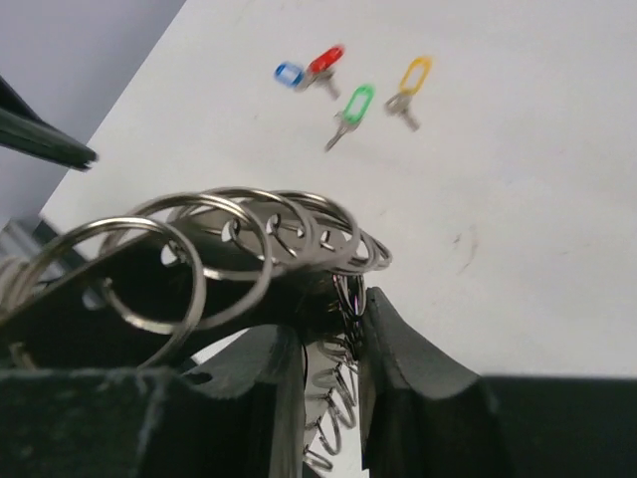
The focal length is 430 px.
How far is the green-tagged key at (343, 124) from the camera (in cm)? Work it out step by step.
Real span ≈ 8.8 cm
Opposite edges: (325, 149), (372, 87)
Span in the image = √((372 − 325)² + (149 − 87)²) = 78 px
Depth = focal length × real span / span in the image = 430 × 8.8 / 78 = 48.5 cm
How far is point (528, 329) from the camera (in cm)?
33.7
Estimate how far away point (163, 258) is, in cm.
12.8
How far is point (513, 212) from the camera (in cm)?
37.3
